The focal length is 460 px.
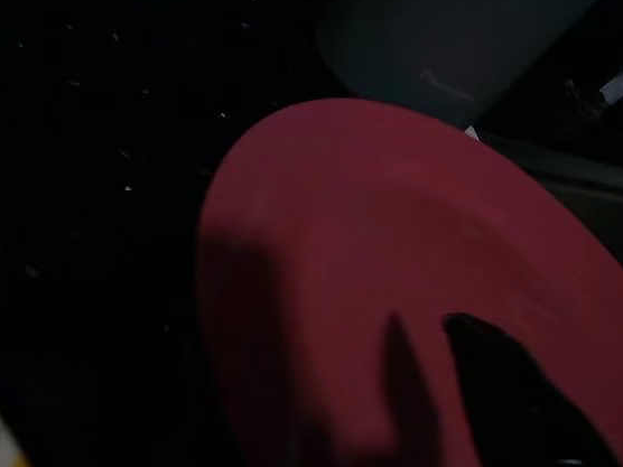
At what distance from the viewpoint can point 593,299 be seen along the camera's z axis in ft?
0.671

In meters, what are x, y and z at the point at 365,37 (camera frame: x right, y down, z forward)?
(0.028, -0.104, 0.241)

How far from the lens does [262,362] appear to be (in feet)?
0.344

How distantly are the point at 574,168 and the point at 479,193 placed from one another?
26.9 cm

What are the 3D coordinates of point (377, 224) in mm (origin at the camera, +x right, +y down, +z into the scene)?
(23, -3, 164)

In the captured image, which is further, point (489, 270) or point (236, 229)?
point (489, 270)

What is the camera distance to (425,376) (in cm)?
13.0

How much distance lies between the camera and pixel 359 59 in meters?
0.248

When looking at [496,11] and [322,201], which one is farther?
[496,11]

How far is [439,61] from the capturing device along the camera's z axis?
232 mm

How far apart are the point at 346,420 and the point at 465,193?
0.123 metres

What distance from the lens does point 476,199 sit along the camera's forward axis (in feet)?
0.660

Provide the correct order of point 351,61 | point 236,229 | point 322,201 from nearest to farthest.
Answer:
point 236,229 → point 322,201 → point 351,61

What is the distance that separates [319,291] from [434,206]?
3.04 inches

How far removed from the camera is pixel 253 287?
11.5 centimetres

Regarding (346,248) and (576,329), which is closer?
(346,248)

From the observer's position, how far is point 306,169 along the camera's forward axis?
14.5 cm

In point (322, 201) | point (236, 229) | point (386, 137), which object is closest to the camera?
point (236, 229)

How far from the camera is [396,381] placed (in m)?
0.128

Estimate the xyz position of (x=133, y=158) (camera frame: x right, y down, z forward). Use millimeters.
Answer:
(-63, -27, 158)

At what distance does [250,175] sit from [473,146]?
126mm

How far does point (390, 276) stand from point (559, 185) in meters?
0.320

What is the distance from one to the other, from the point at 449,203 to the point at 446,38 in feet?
0.288
